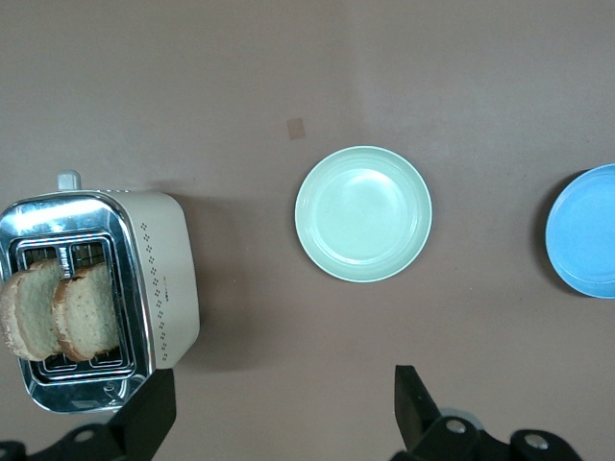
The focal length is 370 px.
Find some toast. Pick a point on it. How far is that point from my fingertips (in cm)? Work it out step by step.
Where the fingertips would meet: at (287, 375), depth ≈ 16.4 cm
Toast: at (57, 312), depth ≈ 36.5 cm
Forward = object depth - fingertip depth = 36.5 - 16.4 = 20.1 cm
Right of the fingertips ≈ -24.1 cm
Down from the fingertips ≈ 1.5 cm
Distance = √(forward² + right² + down²) = √(20.1² + (-24.1)² + 1.5²) = 31.4 cm
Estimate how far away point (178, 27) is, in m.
0.541
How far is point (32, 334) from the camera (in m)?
0.380
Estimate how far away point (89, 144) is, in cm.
56.3
